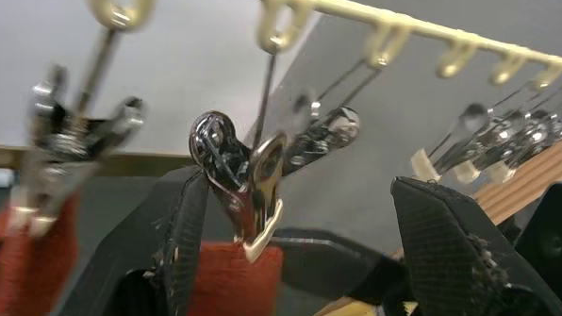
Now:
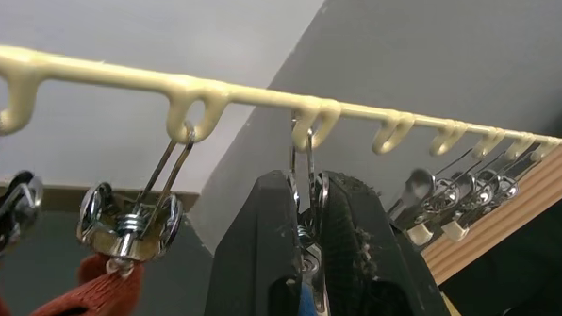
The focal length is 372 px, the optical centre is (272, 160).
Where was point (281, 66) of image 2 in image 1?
[312, 27]
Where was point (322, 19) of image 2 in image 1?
out of view
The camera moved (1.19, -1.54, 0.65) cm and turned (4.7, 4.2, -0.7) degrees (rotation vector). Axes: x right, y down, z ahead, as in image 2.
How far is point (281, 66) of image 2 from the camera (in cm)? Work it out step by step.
In image 1: (312, 27)
Lens distortion: small
Without the rotation = (312, 27) rotated by (-4.7, -4.2, 0.7) degrees = (285, 61)
Parallax in y = 61 - 66 = -5 px, too small to triangulate
Estimated depth ≈ 100.4 cm
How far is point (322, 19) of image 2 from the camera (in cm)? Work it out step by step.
In image 1: out of view, so can't triangulate
Estimated depth ≈ 91.6 cm
